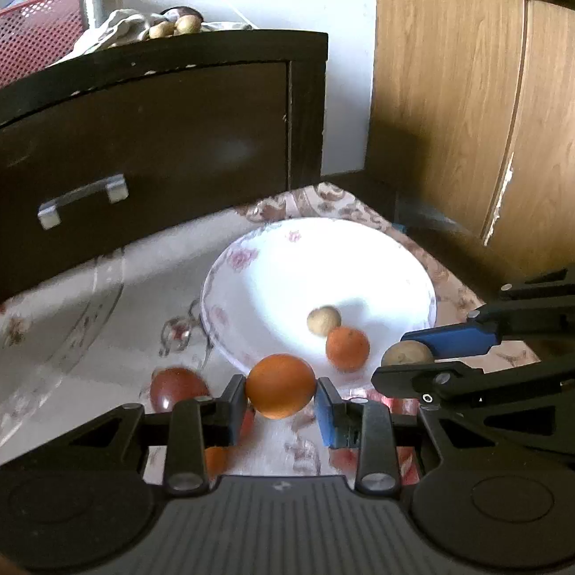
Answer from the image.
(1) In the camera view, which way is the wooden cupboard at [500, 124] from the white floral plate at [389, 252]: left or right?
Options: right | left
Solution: right
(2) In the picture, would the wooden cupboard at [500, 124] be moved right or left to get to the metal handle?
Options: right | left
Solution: left
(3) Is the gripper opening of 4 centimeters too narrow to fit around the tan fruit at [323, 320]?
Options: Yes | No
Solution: No
